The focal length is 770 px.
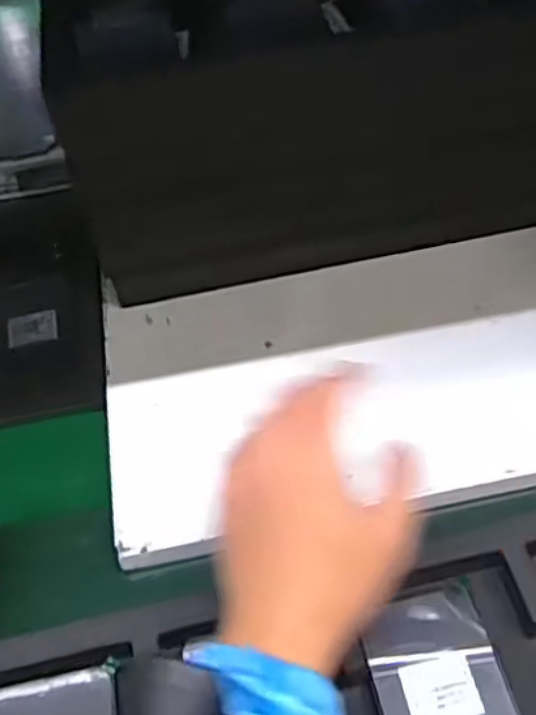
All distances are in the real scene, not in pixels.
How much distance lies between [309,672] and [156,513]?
213 millimetres

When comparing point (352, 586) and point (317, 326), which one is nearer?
point (352, 586)

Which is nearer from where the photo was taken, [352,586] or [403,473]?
[352,586]

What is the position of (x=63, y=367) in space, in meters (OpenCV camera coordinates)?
(-0.164, 0.010, 0.630)

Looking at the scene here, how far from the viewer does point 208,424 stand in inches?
22.90

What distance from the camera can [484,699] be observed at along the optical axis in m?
0.43

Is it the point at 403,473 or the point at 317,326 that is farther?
the point at 317,326

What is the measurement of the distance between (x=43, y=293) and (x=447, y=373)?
0.36 meters

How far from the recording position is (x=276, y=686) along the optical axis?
0.33 meters

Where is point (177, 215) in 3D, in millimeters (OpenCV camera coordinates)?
(-74, -117, 657)

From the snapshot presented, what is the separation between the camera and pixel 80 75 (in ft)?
2.00

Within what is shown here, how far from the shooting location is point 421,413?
0.56m

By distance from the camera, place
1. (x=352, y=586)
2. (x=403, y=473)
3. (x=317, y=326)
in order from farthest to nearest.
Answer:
(x=317, y=326) > (x=403, y=473) > (x=352, y=586)

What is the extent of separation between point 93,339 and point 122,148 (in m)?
0.15

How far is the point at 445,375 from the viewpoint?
0.58 metres

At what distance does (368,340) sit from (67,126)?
0.28m

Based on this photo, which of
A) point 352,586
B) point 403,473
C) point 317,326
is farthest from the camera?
point 317,326

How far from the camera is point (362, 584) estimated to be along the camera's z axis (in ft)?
1.18

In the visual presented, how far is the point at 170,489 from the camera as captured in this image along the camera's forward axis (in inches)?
21.43

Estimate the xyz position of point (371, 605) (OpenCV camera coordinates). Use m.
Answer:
(0.050, 0.119, 0.361)

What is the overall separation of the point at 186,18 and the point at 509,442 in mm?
409

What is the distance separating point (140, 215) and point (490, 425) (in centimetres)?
32.6

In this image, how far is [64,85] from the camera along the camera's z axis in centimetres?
60.4
